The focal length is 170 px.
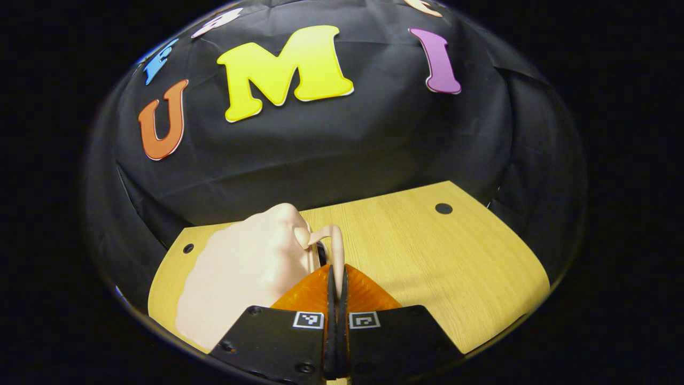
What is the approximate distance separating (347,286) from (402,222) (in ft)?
1.229

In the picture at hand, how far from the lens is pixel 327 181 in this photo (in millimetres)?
483

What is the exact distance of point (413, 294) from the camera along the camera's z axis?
25.0 centimetres

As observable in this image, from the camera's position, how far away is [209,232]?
49.1 cm

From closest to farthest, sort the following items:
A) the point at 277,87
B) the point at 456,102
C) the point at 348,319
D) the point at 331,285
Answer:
1. the point at 348,319
2. the point at 331,285
3. the point at 277,87
4. the point at 456,102

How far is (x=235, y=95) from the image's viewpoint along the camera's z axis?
305 mm

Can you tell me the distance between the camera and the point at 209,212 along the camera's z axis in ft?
1.576

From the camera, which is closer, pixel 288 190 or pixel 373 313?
pixel 373 313

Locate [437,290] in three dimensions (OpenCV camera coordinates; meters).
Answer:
(0.186, 0.207, 0.243)

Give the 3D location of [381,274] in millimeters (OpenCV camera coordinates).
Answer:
(84, 184, 311)

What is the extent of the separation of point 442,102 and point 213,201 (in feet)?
2.707

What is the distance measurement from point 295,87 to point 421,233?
516mm

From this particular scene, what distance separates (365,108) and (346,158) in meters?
0.161

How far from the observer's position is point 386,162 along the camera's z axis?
0.479 meters

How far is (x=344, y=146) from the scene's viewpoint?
43.0 cm

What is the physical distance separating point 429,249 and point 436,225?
0.313 feet

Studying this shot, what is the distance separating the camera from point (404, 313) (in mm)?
61

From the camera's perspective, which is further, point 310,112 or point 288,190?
point 288,190

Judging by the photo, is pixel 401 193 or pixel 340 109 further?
pixel 401 193

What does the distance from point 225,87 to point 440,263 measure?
28.22 inches

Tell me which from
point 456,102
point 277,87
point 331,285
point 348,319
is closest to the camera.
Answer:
point 348,319

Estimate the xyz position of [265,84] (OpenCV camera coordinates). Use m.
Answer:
(-0.184, -0.309, 0.305)

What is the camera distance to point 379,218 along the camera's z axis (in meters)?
0.467
